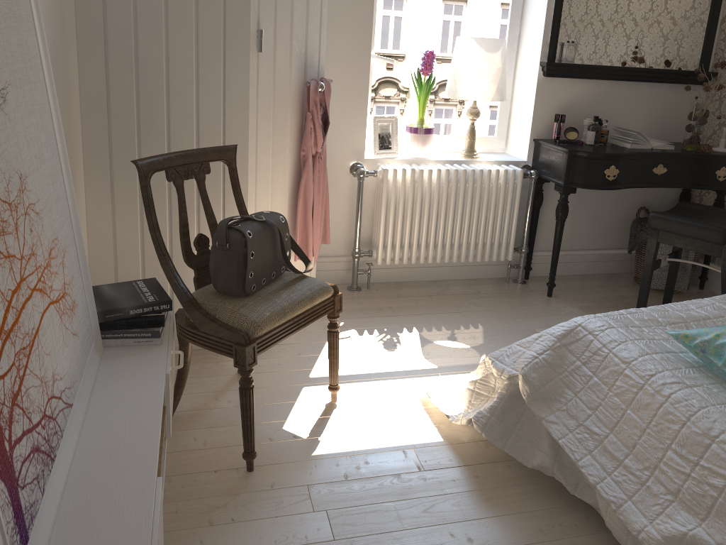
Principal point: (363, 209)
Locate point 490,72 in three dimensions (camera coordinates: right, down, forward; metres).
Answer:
(0.66, -0.71, 3.27)

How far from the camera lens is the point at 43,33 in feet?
4.71

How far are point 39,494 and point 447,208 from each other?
255 cm

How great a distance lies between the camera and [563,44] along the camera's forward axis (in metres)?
3.37

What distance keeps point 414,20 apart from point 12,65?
2.53 metres

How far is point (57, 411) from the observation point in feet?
3.99

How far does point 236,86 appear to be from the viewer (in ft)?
7.87

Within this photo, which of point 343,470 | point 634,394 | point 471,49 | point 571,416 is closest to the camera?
point 634,394

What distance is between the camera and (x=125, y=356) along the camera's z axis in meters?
1.65

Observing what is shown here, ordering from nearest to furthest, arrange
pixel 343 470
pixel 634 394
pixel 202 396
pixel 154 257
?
pixel 634 394 → pixel 343 470 → pixel 202 396 → pixel 154 257

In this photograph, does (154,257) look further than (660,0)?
No

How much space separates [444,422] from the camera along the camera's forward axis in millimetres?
2220

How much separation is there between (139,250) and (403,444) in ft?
4.12

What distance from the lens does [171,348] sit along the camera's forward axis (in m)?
1.76

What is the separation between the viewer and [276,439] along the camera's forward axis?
6.78 ft

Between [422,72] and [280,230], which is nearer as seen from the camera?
[280,230]

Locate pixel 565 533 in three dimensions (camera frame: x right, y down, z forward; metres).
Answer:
(0.56, 0.90, 1.74)

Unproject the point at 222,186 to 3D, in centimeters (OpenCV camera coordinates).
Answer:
(-56, -9, 249)

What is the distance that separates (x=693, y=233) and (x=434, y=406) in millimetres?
1486

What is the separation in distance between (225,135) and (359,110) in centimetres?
95

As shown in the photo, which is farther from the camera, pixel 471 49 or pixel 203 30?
pixel 471 49

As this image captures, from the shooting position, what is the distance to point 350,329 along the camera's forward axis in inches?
114

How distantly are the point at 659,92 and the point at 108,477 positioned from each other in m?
3.49
